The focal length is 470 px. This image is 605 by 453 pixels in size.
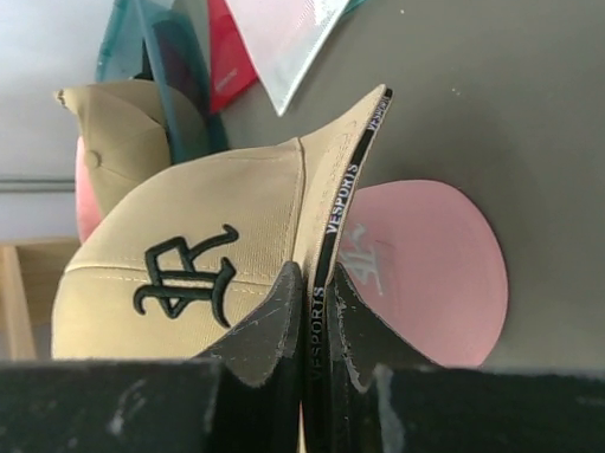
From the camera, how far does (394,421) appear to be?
0.107ft

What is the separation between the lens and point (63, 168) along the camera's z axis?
99.5cm

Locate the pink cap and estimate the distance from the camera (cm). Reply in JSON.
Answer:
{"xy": [425, 276], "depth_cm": 32.1}

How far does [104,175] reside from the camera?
0.440 m

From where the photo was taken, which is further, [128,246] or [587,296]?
[587,296]

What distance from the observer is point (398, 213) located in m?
0.349

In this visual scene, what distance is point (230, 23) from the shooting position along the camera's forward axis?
0.558 m

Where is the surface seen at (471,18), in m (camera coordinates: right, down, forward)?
(0.115, -0.141, 0.302)

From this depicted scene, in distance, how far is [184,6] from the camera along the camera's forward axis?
0.682 m

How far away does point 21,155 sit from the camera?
36.17 inches

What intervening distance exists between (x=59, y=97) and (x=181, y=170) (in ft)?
1.119

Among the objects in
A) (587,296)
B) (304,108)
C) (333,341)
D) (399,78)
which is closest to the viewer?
(333,341)

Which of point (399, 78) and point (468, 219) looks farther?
point (399, 78)

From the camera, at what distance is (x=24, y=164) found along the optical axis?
0.944 m

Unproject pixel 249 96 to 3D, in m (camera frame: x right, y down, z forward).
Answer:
(-0.062, -0.152, 0.539)

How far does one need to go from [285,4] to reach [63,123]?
60.2cm

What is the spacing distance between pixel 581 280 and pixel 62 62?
797mm
